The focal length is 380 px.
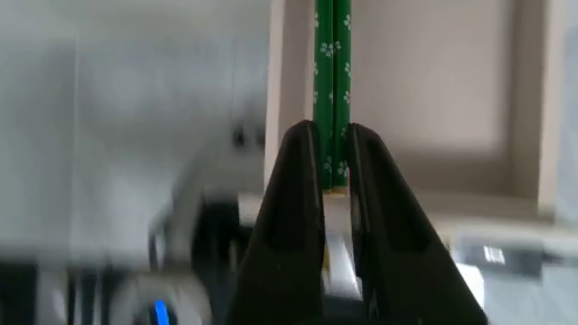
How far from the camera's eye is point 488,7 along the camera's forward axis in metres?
0.556

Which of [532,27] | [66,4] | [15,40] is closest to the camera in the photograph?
[532,27]

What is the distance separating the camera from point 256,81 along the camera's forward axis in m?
1.052

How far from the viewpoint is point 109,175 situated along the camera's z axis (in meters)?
1.257

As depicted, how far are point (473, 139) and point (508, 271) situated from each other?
509mm

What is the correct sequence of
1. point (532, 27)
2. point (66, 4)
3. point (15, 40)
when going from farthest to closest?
1. point (15, 40)
2. point (66, 4)
3. point (532, 27)

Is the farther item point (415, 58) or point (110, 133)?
point (110, 133)

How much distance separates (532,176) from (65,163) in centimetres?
127.1

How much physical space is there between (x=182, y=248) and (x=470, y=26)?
0.751 m

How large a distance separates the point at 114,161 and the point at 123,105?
18.6 cm

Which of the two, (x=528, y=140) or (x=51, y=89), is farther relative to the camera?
(x=51, y=89)

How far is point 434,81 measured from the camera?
23.34 inches

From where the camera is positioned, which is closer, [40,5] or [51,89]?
[40,5]

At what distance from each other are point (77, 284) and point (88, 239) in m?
0.884

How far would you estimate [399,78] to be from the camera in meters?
0.609

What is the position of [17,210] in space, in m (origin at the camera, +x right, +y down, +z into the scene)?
(-0.770, 0.135, 1.115)

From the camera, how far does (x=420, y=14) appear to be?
58.8cm

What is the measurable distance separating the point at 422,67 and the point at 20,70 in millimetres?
1061

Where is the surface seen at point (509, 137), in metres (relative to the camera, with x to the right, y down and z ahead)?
(0.336, -0.037, 0.566)

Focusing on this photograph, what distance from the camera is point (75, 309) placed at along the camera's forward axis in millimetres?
544

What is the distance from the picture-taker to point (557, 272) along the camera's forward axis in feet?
2.867

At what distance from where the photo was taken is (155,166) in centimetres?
119.7

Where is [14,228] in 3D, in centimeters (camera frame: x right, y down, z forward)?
(-77.6, 18.5, 111.6)
